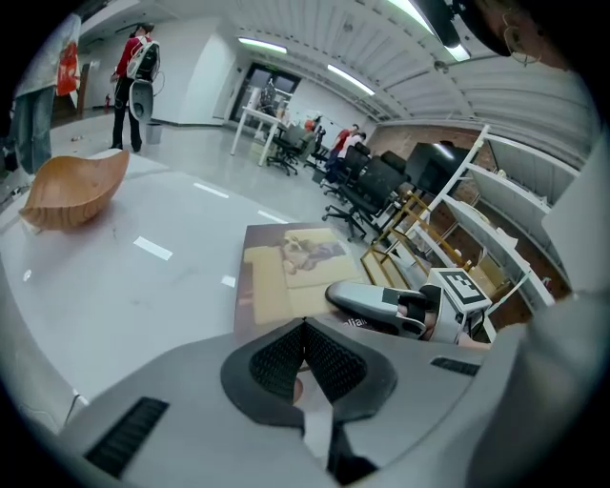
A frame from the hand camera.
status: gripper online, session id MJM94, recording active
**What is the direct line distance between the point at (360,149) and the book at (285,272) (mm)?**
Roughly 2994 millimeters

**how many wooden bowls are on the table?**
there's one wooden bowl on the table.

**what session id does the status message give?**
MJM94

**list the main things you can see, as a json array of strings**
["wooden bowl", "white table", "book-like item with a sofa picture", "gripper", "office chairs", "white shelves", "people", "ceiling lights"]

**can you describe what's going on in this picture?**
it's a wide fisheye view of a bright workspace with white walls, strip lights and a glossy white table in front. a gripper is at the bottom of the view, near a flat item with a picture of a sofa on it. people, office chairs and white shelves can be seen further back.

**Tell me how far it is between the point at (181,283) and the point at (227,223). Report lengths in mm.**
Roughly 156 millimeters

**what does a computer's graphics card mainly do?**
renders images for the display

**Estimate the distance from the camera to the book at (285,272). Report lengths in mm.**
Roughly 188 millimeters

